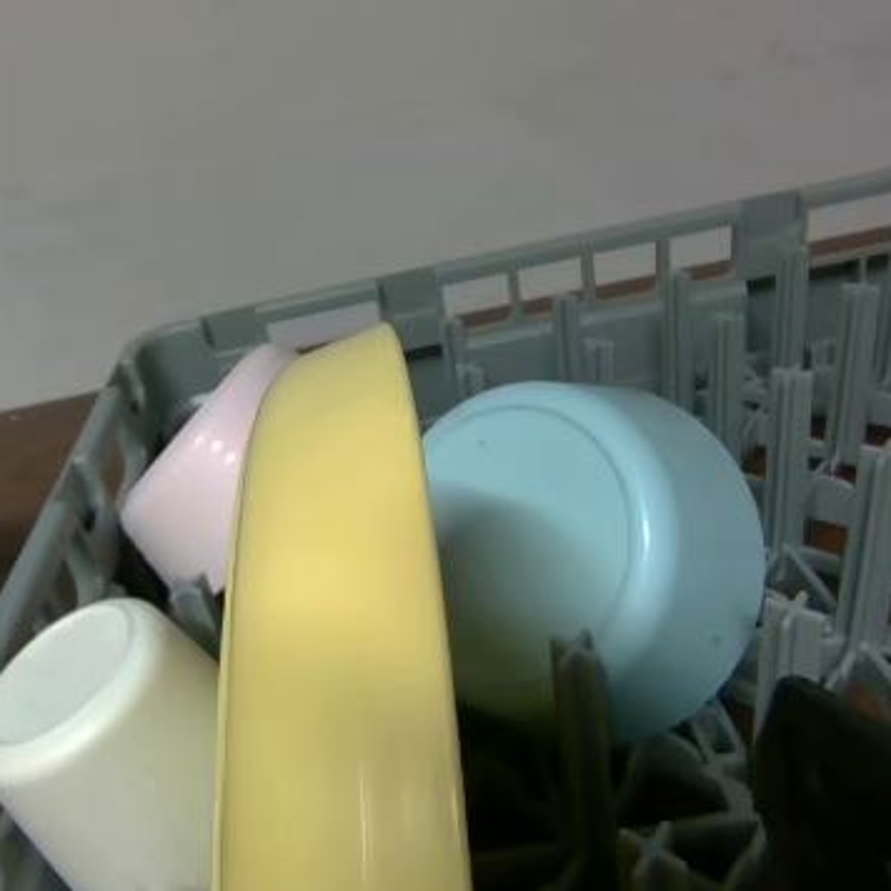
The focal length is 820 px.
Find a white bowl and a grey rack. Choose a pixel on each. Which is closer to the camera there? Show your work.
White bowl: pixel (186, 491), depth: about 30.5 cm
Grey rack: pixel (797, 324), depth: about 40.5 cm
Compare the depths: 30.5 < 40.5
Closer to the camera: white bowl
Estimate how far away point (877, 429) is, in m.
0.38
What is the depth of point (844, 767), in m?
0.08
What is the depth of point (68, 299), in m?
0.61
